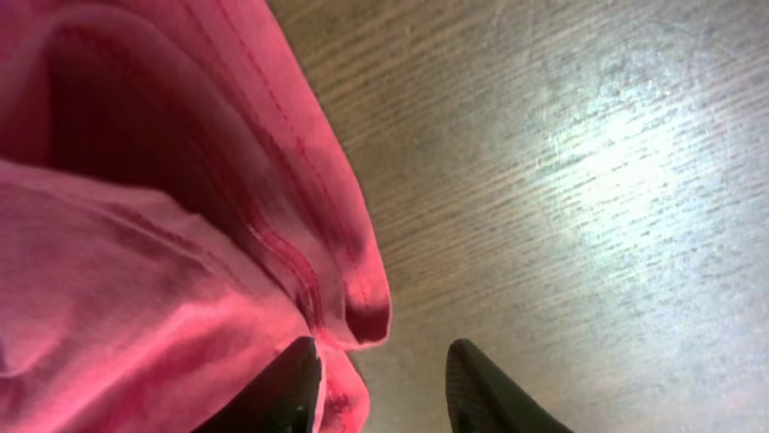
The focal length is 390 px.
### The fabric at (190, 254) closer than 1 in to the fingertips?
no

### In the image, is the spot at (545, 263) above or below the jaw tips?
above

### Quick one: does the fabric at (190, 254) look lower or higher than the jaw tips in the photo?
higher

